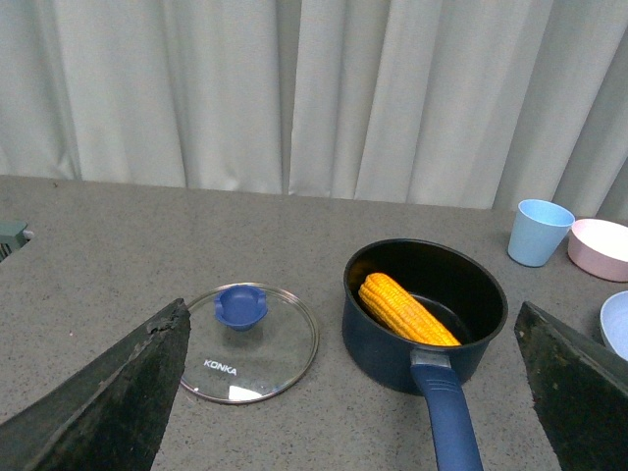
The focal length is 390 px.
- Are my finger tips less than 70 cm off from the pot at pixel (378,348)? (Y/N)
= Y
